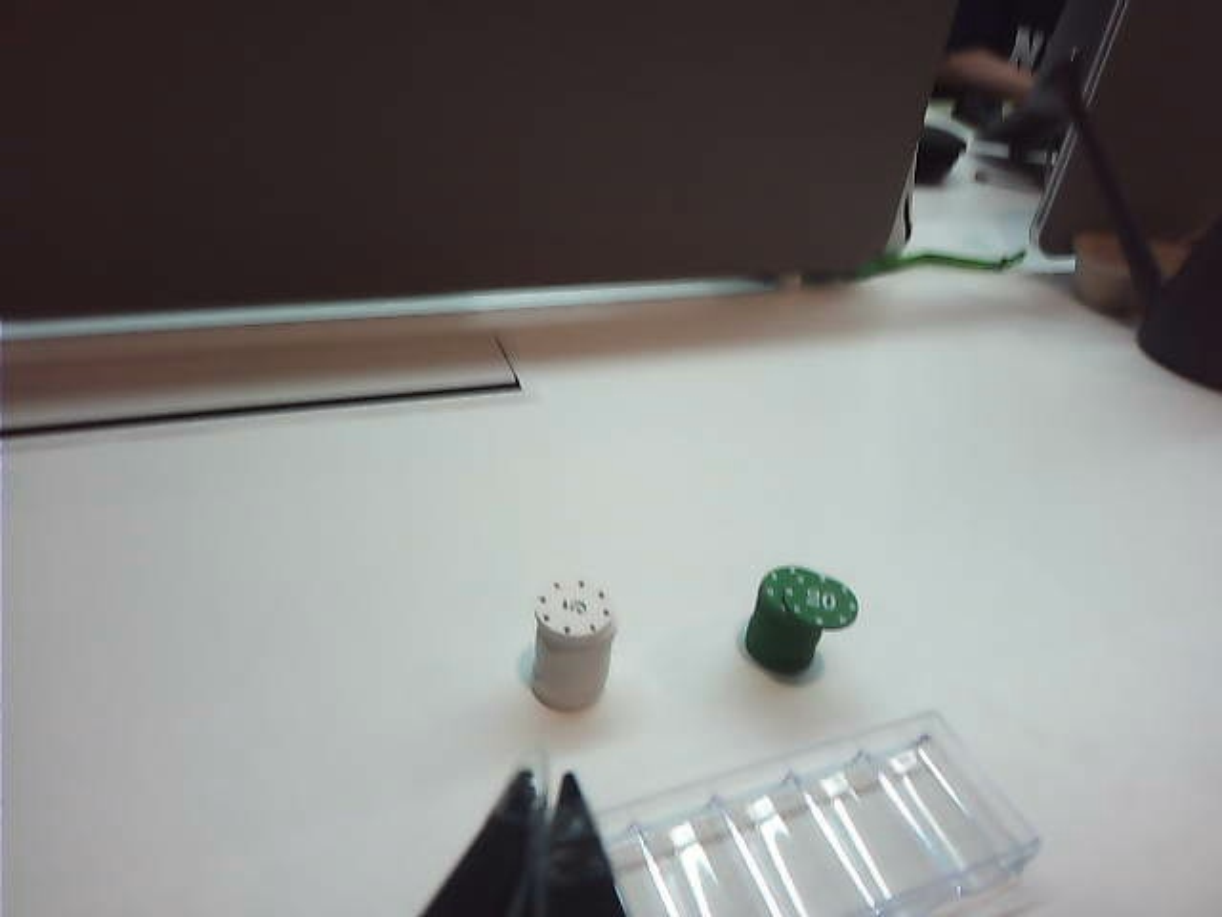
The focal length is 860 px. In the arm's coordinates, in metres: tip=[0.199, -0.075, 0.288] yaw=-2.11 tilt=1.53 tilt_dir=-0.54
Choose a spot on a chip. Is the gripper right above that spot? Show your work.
Chip: pixel (820, 598)
Spot straight below the gripper: below the image
Error right in the image ≈ 0.115 m
Error up in the image ≈ 0.285 m
Image right, in the arm's axes = (cos(yaw), sin(yaw)) = (cos(-2.11), sin(-2.11)) = (-0.513, -0.858)
Image up, in the arm's axes = (-sin(yaw), cos(yaw)) = (0.858, -0.513)
Move = error right × image right + error up × image up = 0.115 × (-0.513, -0.858) + 0.285 × (0.858, -0.513) = (0.186, -0.245) m
Target = tip + move = (0.199, -0.075) + (0.186, -0.245) = (0.385, -0.320) m
Distance to move = √(0.186² + (-0.245)²) = 0.308 m
Lined up (within 0.02 m)? 0.308 ≥ 0.02, so no
